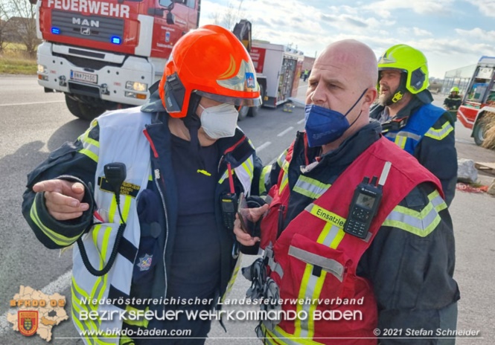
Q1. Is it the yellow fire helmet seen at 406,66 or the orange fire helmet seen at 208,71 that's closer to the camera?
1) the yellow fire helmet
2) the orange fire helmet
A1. 2

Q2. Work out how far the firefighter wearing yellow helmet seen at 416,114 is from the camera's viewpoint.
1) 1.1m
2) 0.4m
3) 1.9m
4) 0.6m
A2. 3

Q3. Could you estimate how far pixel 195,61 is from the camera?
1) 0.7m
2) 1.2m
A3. 2

